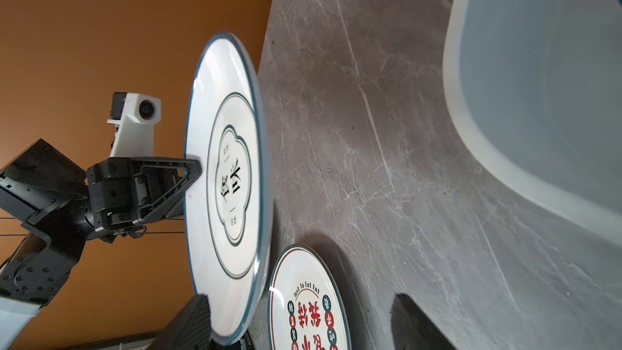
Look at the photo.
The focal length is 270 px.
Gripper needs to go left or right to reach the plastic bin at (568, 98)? Right
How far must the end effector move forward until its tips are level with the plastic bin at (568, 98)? 9.4 cm
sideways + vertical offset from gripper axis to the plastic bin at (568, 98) 16.3 cm right; 4.4 cm up
